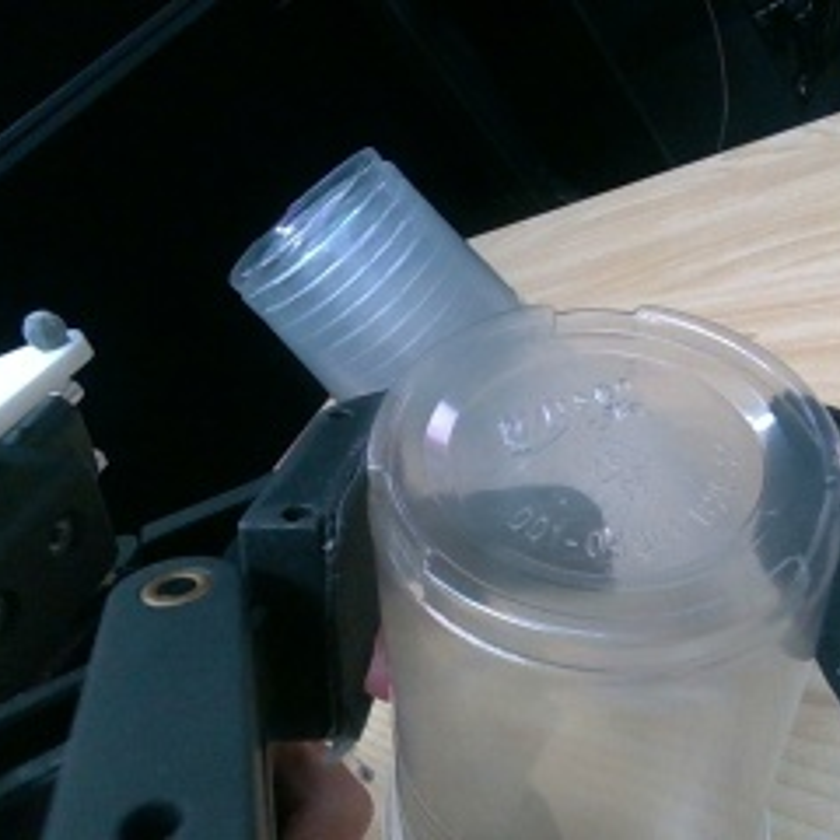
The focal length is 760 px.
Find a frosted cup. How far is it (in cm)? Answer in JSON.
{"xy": [607, 463], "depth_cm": 8.5}
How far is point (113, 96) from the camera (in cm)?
106.7
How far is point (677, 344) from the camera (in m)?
0.10
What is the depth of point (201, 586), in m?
0.07
